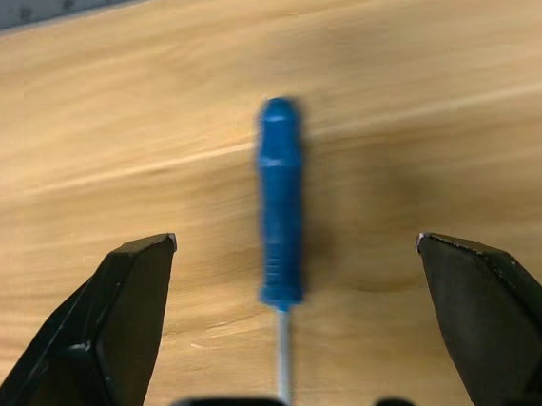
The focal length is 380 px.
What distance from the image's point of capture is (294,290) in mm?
147

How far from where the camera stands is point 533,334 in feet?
0.206

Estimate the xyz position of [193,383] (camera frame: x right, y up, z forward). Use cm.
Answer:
(-3.3, -7.6, 15.4)

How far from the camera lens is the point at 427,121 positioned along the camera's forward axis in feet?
0.554

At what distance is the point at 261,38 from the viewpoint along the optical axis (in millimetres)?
200

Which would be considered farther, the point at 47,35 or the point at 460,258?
the point at 47,35

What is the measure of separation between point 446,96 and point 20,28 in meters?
0.246

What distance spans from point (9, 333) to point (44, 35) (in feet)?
0.574

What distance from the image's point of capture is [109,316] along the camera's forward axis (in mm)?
64

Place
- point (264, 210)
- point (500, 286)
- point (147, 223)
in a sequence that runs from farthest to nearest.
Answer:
point (147, 223) → point (264, 210) → point (500, 286)

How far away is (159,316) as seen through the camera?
0.089 m

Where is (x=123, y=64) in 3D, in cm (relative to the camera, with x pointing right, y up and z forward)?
(-8.4, 7.9, 21.2)

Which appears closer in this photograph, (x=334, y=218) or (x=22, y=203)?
(x=334, y=218)

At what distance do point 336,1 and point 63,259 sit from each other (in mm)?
194

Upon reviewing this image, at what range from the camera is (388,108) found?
17.4cm

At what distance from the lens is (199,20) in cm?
21.1

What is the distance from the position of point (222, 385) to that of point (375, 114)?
0.137 m

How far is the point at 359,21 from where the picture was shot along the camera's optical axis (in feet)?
0.630

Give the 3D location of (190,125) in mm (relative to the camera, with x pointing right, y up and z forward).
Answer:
(-41, 40, 193)

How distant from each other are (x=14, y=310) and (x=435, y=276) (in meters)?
0.198

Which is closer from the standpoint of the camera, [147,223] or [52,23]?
[147,223]

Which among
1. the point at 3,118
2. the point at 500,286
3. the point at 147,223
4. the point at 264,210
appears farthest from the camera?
the point at 3,118

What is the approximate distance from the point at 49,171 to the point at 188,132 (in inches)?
3.21
